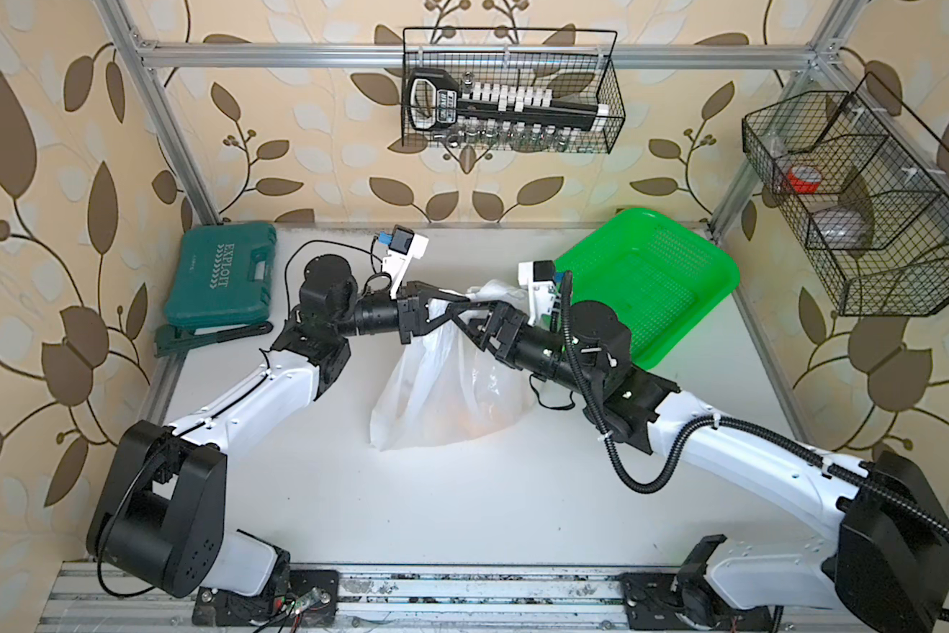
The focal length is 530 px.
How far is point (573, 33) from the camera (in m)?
0.927
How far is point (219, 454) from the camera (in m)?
0.453
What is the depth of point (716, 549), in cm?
66.1
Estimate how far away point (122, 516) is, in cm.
44.3
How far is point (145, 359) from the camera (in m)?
1.006
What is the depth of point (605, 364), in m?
0.574
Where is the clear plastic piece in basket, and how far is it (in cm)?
(839, 226), 81.7 cm
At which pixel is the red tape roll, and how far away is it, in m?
(806, 179), 0.828 m
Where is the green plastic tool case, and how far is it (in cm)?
(222, 276), 108.1 cm
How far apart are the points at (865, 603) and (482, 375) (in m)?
0.500
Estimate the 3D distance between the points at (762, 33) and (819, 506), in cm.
82.2
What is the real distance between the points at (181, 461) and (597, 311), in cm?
44.6
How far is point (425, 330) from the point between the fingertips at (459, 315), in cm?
5.7
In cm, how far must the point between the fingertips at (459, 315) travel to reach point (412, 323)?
9.0
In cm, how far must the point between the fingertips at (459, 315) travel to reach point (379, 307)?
11.7
